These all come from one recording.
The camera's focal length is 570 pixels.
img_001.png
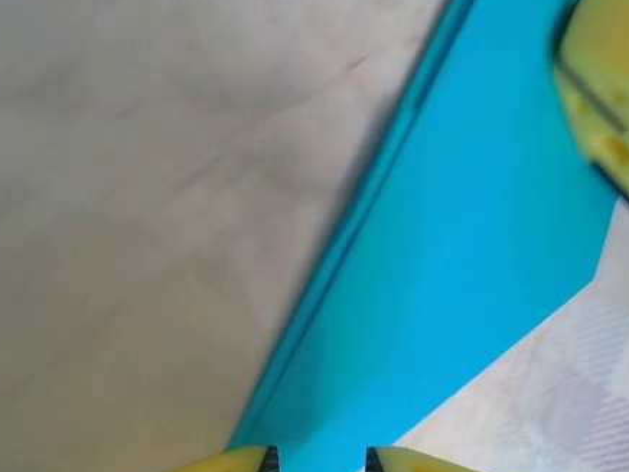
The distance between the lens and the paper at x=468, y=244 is 4.6 inches.
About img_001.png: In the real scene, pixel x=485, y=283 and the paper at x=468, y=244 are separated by 0.7 inches, point to point.
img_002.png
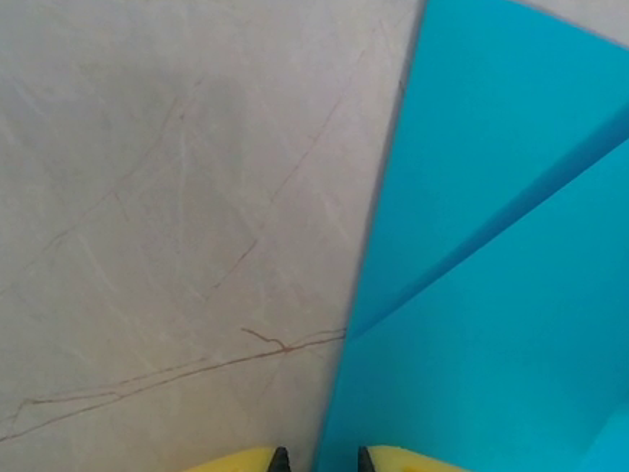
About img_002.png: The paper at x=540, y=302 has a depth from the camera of 3.8 inches.
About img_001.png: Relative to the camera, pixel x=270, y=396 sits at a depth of 3.5 inches.
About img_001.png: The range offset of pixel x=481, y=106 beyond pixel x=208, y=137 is 1.5 inches.
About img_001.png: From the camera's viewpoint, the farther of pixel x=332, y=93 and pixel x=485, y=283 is pixel x=485, y=283.
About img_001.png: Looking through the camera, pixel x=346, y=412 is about 4.1 inches away.
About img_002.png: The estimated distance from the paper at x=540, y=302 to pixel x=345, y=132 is 1.8 inches.
